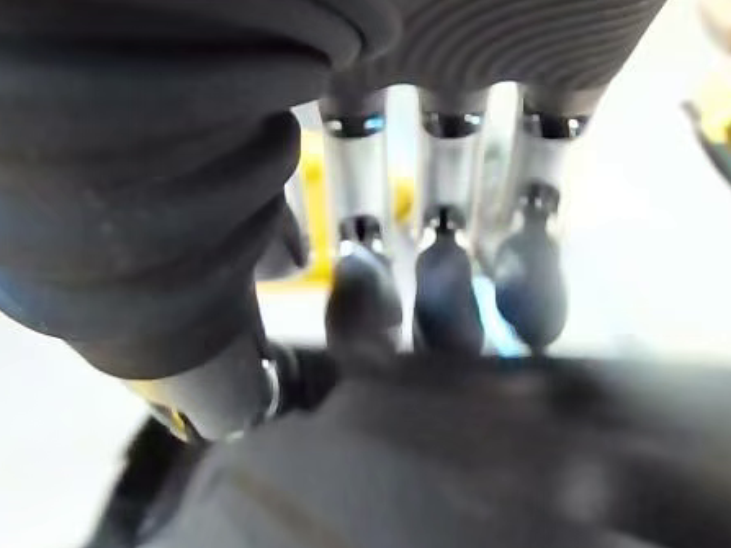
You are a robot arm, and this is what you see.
### What depth does the camera see pixel (x=391, y=370) at? Measure in cm. No need to be exact.
Somewhere near 12cm.

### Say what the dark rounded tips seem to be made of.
Rubber or plastic, it seems

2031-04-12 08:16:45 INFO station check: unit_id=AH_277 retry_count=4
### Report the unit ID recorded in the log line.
The unit ID is AH_277.

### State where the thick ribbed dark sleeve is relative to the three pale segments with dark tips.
To their left

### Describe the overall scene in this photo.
A close-up, blurry view shows dark robotic hardware, with a thick ribbed sleeve on the left and three pale cylindrical segments with dark rounded tips in the middle. A dark, out-of-focus shape fills the bottom, and the background is bright white with some yellow patches.

### How much distance separates the camera from pixel (x=210, y=545)? Measure in cm. No need to be exact.
Somewhere near 10cm.

### In this picture, how far from the camera is pixel (x=479, y=442)? Measure in cm. No need to be exact.
Roughly 9cm.

### From the camera's point of view, which is nearer: pixel (x=509, y=190) or the point located at (x=553, y=516)?
That would be the point located at (x=553, y=516).

